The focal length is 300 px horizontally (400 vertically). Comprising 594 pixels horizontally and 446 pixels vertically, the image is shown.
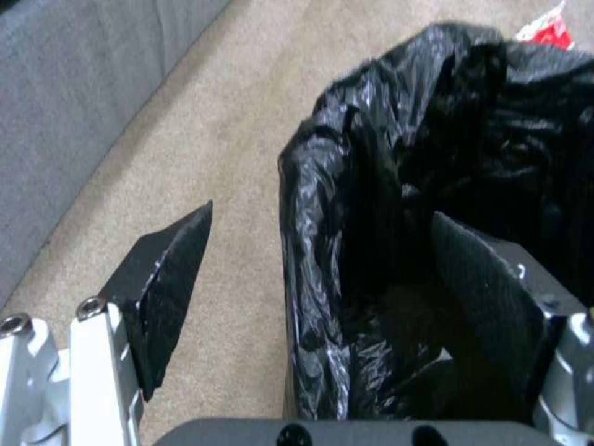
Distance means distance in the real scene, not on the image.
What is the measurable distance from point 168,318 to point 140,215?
0.383 meters

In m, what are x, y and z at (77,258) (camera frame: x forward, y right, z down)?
(0.393, -0.289, 0.036)

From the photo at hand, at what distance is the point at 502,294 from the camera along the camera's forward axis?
0.086 metres

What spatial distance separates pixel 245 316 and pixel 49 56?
307 millimetres

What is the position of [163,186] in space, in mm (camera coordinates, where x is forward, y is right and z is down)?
(449, -200, -41)

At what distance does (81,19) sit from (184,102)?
0.619ft

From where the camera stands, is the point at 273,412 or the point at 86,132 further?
the point at 86,132

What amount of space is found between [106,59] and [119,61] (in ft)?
0.066

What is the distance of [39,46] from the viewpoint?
306mm

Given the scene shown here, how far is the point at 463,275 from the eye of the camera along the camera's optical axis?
0.104m

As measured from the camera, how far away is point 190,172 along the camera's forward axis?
46.4cm

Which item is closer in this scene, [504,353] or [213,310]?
[504,353]

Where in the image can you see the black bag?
[372, 186]

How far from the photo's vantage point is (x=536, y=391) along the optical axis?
77 mm

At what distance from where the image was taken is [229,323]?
37.7 cm

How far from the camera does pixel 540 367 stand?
75 mm

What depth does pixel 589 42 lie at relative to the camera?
71.4cm
